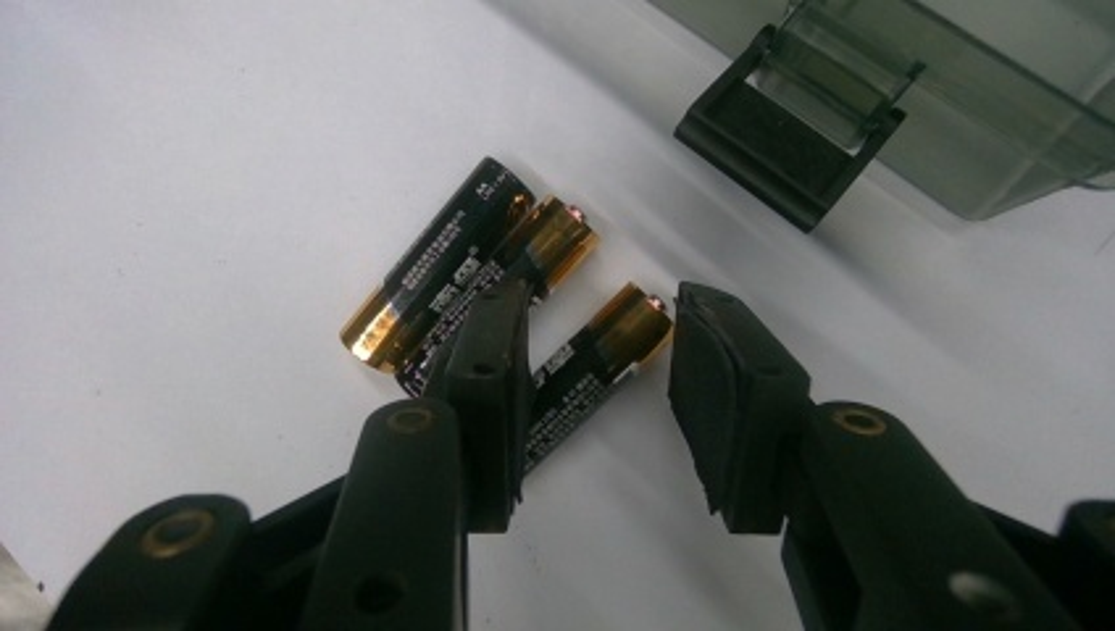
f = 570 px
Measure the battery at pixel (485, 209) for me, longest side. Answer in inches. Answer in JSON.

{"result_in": 2}

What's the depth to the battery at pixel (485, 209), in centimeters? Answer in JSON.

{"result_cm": 11}

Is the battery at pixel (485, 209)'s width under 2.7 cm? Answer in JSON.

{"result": true}

